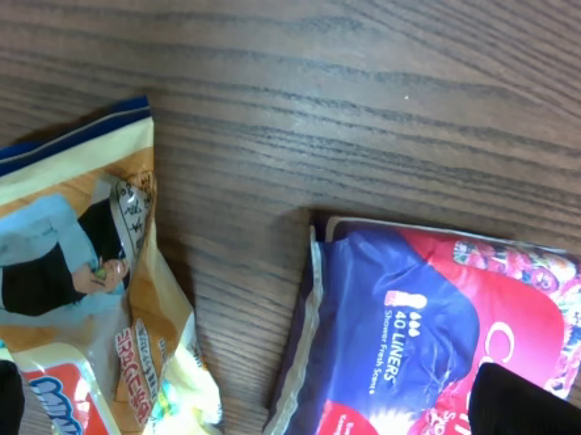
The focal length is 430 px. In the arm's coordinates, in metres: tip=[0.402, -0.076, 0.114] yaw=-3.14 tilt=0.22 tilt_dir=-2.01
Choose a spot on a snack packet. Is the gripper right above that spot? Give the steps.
Snack packet: pixel (9, 260)
Spot straight below the gripper: (215, 241)
Offset right in the image ≈ -0.071 m
Offset up in the image ≈ 0.012 m, after correcting for the viewing angle (in raw pixels, the point is below the landing spot)
Image right, in the arm's axes = (cos(yaw), sin(yaw)) = (cos(-3.14), sin(-3.14)) = (-1.000, -0.002)
Image up, in the arm's axes = (-sin(yaw), cos(yaw)) = (0.002, -1.000)
Move = offset right × image right + offset up × image up = -0.071 × (-1.000, -0.002) + 0.012 × (0.002, -1.000) = (0.071, -0.012) m
New position = tip + move = (0.402, -0.076) + (0.071, -0.012) = (0.473, -0.088) m
Distance to move = √(0.071² + (-0.012)²) = 0.072 m
Lined up (within 0.02 m)? 0.072 ≥ 0.02, so no
